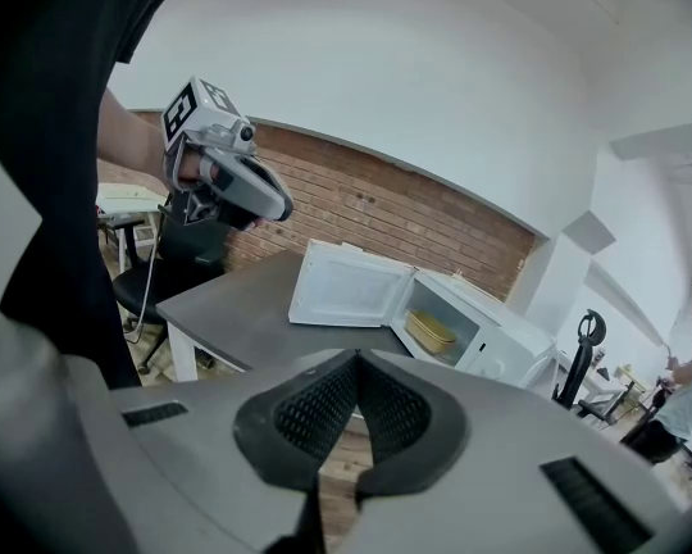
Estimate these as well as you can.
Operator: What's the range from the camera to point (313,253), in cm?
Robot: About 49 centimetres
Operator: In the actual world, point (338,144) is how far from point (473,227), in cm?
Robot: About 90 centimetres
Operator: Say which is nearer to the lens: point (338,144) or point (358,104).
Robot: Point (358,104)
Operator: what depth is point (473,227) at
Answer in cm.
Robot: About 95 centimetres
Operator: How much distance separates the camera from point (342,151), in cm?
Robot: About 93 centimetres
